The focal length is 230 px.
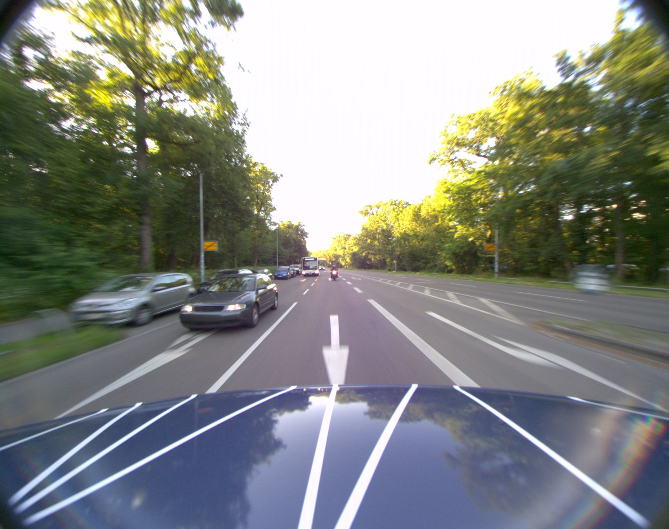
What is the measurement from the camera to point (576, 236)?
56.1 feet

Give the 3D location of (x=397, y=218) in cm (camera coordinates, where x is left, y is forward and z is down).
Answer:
(-1499, 5755, -1187)

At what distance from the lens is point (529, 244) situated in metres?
23.7

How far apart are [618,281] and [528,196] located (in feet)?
26.3

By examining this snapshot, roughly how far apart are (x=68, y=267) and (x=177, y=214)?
37.9 feet

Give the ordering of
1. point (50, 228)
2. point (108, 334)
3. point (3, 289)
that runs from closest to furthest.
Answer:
point (108, 334)
point (3, 289)
point (50, 228)

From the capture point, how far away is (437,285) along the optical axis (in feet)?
56.7

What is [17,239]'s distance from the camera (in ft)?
28.3

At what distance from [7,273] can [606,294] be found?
54.4 ft

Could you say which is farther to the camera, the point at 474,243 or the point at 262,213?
the point at 262,213

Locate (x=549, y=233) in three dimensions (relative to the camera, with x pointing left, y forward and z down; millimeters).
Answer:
(-18627, 20486, -2918)

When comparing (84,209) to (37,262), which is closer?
(37,262)

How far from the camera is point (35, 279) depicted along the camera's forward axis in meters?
8.11

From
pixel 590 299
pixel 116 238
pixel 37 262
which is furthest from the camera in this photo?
pixel 116 238

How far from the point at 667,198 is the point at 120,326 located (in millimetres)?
24458

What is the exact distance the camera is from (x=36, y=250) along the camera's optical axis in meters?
8.77

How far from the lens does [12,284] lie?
7073 millimetres

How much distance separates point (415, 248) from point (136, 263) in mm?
38588

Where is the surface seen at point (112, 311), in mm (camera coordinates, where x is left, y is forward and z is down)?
(5833, 6144, 1169)

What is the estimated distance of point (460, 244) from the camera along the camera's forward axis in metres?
27.3

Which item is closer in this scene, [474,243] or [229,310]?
[229,310]

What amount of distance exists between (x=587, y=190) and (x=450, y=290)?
791cm

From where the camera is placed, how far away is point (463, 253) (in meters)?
27.8
